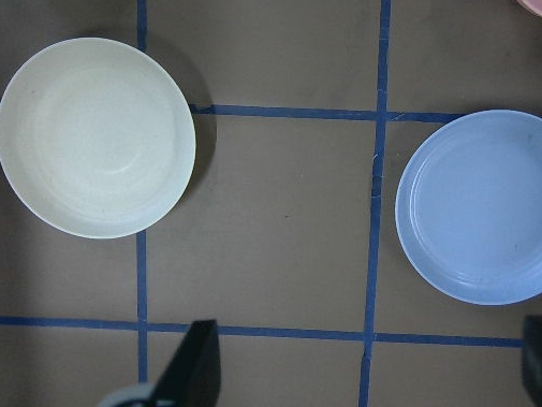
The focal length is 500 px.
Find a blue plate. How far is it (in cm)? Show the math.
Location: (496, 200)
Opposite edges: (495, 111), (495, 304)
Apparent span = 304 − 111 = 193 px
Physical span ≈ 20.2 cm
Distance from the camera = focal length × physical span / apparent span = 500 × 20.2 / 193 = 52.3 cm
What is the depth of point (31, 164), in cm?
51.2
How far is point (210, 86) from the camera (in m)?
0.512
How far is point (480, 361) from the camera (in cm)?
54.8
